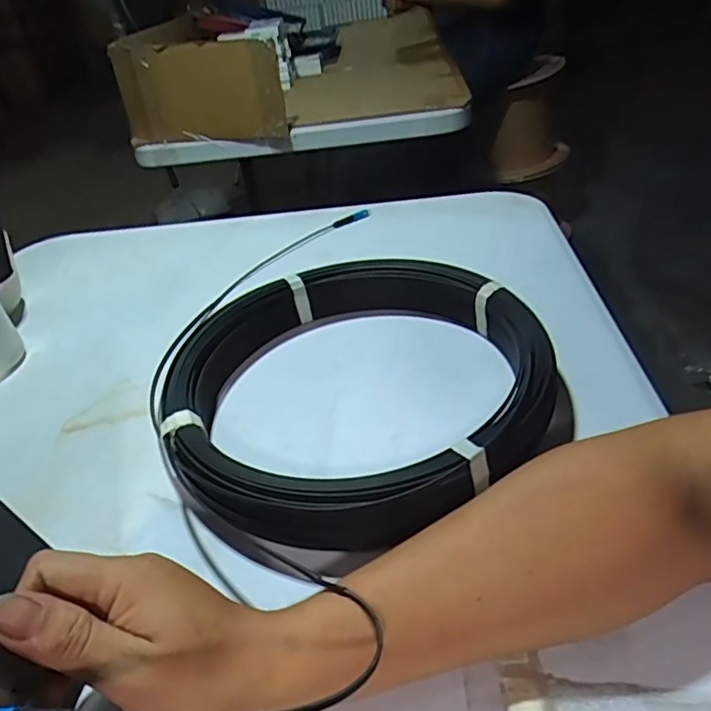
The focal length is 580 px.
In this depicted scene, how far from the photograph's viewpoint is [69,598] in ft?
0.819

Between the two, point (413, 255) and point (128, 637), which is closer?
point (128, 637)

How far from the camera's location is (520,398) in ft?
1.250

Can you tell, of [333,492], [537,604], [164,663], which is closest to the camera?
[164,663]

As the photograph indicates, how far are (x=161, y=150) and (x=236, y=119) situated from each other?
15.4 centimetres

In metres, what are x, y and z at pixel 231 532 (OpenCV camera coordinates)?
(-0.082, 0.118, 0.381)

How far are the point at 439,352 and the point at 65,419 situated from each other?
13.23 inches

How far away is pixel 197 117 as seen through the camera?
3.722 feet

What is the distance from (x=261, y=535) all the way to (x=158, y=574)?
12.0 cm

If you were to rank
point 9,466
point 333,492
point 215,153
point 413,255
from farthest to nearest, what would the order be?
point 215,153 → point 413,255 → point 9,466 → point 333,492

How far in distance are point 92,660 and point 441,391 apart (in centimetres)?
31.4

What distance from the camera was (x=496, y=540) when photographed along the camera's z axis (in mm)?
278

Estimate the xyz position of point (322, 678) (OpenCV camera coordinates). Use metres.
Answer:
(-0.015, 0.144, 0.257)

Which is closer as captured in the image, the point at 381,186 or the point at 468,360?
the point at 468,360

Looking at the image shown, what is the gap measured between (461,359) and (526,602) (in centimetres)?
26.3

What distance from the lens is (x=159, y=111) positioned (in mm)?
1084

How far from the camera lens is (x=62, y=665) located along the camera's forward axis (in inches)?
9.04

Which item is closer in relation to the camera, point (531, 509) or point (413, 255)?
point (531, 509)

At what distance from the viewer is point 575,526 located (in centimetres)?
27.3

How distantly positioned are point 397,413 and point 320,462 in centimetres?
7.4

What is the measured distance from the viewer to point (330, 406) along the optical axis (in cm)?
47.6

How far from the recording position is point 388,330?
1.836ft

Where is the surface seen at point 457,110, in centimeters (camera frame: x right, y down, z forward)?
(19.7, -47.4, 111.4)
